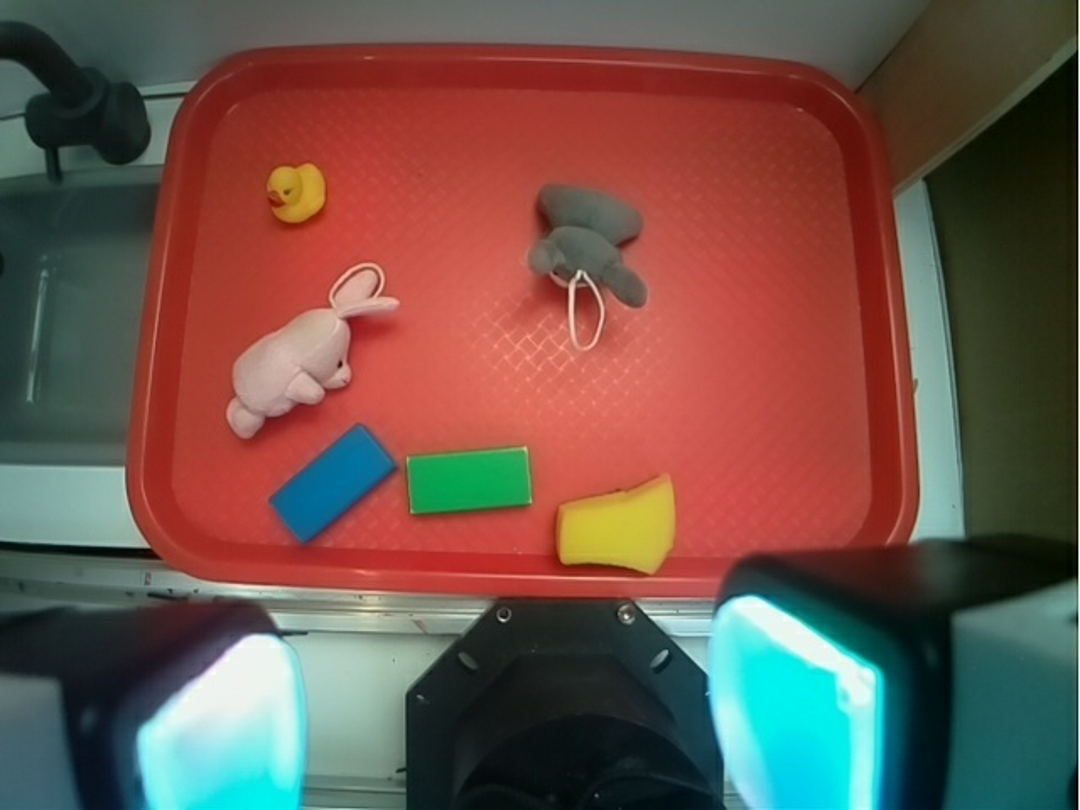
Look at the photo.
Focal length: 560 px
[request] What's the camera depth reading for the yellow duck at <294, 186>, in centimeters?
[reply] 30.1
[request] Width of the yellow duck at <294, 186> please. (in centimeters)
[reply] 3.1
